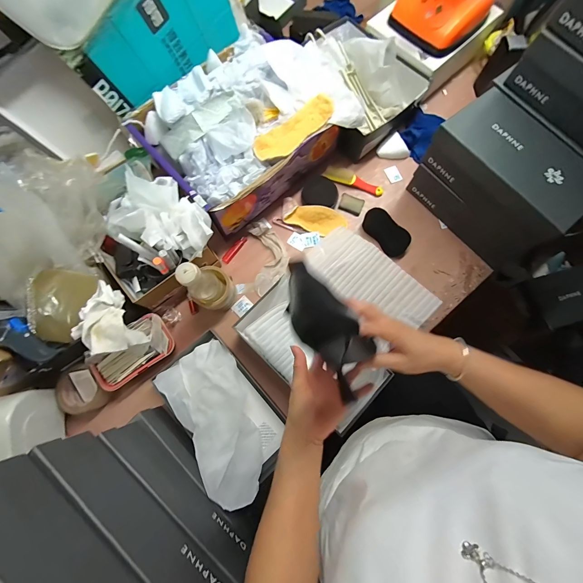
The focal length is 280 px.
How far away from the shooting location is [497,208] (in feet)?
1.859

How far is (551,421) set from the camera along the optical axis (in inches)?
13.05

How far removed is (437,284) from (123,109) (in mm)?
806

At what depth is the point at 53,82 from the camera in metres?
0.540

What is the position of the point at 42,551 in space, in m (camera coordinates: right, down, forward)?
(-0.227, 0.237, 0.253)

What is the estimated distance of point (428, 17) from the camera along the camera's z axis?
653mm

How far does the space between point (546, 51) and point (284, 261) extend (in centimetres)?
61.7

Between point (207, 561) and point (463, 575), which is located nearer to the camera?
point (463, 575)

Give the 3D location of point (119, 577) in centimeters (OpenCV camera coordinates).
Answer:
(-17.5, 29.1, 28.2)

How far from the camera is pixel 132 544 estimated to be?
1.045ft

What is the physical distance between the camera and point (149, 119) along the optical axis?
0.626 meters

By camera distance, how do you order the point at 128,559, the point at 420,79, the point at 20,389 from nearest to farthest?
1. the point at 128,559
2. the point at 20,389
3. the point at 420,79

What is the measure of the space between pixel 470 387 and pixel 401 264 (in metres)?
0.377

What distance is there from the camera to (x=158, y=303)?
61.6cm

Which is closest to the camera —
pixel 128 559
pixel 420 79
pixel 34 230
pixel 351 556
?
pixel 351 556

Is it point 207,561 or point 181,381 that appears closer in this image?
point 207,561

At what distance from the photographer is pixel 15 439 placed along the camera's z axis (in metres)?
0.478

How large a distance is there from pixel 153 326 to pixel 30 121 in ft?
1.513

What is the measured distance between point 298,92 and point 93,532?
2.600 feet

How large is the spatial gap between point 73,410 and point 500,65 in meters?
1.285

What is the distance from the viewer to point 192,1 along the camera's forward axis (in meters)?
0.550

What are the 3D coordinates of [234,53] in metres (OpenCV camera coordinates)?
(-0.132, -0.548, 0.640)
